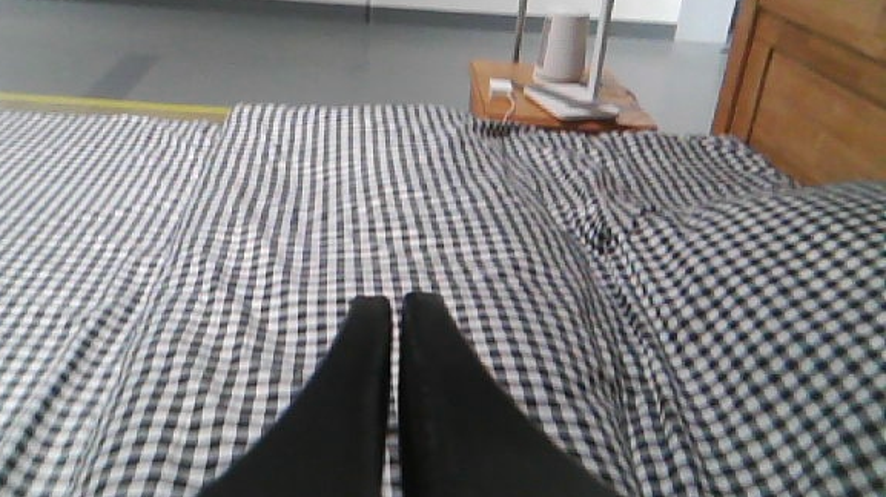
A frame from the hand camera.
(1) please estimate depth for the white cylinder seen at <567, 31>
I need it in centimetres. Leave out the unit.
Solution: 193.9
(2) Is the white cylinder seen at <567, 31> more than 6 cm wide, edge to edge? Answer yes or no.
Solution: Yes.
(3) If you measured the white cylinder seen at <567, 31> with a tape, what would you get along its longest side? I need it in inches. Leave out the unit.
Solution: 6.8
